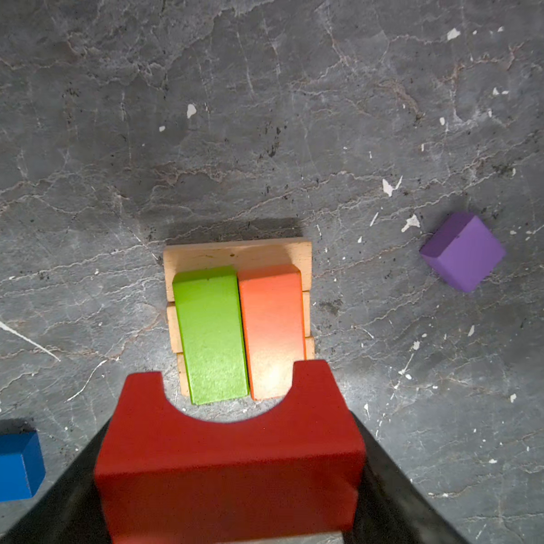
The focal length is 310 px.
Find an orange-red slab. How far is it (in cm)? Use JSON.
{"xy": [270, 325], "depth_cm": 14.7}
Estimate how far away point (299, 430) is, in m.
0.07
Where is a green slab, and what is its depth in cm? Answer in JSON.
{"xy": [209, 334], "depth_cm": 14.5}
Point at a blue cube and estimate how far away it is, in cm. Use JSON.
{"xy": [5, 465], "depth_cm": 16.3}
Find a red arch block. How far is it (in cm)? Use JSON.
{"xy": [230, 461], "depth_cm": 6.7}
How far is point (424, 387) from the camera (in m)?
0.20
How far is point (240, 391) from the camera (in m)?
0.15
